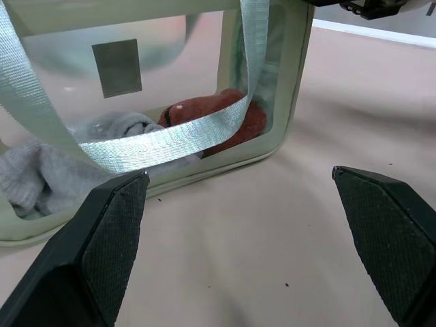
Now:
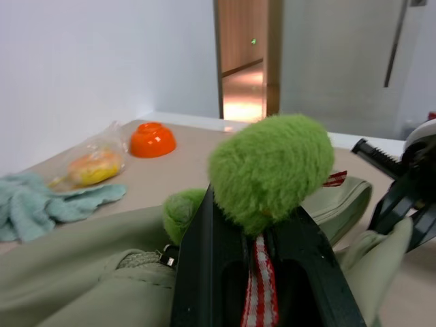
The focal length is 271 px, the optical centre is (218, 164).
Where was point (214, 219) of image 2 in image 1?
on the gripper
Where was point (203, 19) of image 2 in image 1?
out of view
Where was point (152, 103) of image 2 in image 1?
out of view
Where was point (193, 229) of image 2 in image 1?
on the gripper
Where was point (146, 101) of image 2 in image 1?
out of view
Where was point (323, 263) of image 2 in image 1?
on the gripper
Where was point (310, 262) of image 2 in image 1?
on the gripper
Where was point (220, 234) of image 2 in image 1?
on the gripper
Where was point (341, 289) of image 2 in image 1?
on the gripper
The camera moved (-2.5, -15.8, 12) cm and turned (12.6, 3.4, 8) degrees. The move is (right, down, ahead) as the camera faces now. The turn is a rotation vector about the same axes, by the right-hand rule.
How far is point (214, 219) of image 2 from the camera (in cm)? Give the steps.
Same point in image 1: it moves with the camera, so can't triangulate
Depth by eye ≈ 6.7 cm
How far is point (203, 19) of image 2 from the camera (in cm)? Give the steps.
Same point in image 1: out of view, so can't triangulate
Depth by eye ≈ 103.9 cm
